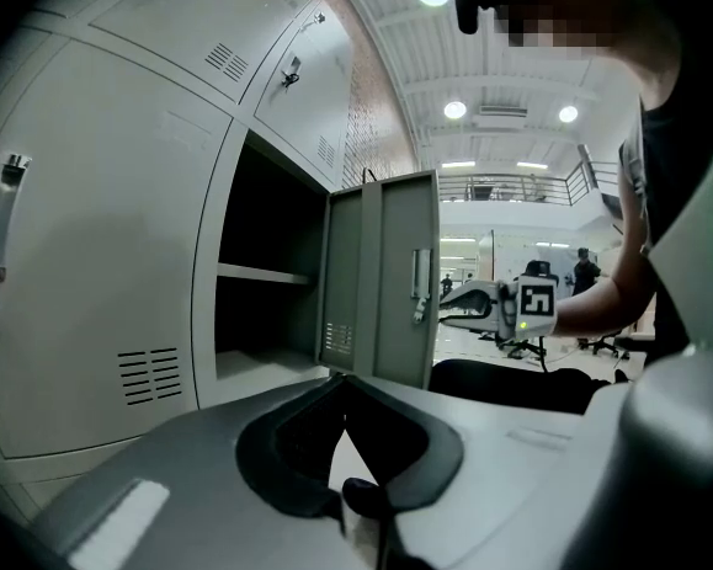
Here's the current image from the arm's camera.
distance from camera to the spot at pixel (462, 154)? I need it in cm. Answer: 365.2 centimetres
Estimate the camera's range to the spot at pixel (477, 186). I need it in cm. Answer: 362.2 centimetres
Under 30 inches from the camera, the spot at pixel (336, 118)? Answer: yes
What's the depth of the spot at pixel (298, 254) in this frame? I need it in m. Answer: 0.500 metres
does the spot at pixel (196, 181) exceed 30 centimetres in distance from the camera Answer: no
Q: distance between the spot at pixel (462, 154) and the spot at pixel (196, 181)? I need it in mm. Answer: 5392 millimetres
